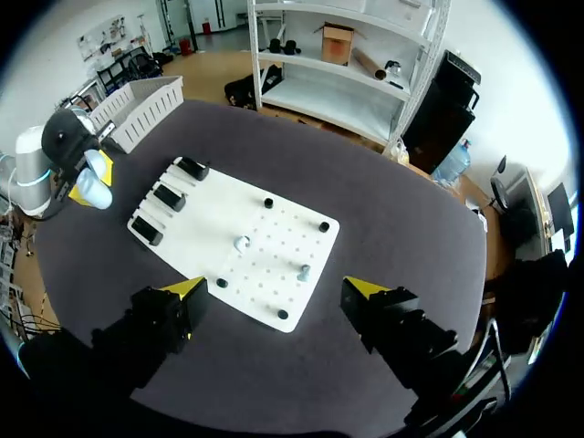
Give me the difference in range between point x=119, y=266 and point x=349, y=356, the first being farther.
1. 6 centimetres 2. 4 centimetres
2.
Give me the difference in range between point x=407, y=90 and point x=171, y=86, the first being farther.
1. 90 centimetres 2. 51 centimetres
2.
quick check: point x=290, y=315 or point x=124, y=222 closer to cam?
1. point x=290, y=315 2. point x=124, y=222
1.
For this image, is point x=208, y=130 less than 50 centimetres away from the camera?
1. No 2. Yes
2.
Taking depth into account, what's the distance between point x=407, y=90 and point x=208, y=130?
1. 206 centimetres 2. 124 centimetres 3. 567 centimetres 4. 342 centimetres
2.
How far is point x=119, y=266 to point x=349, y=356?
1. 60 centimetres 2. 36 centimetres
2.
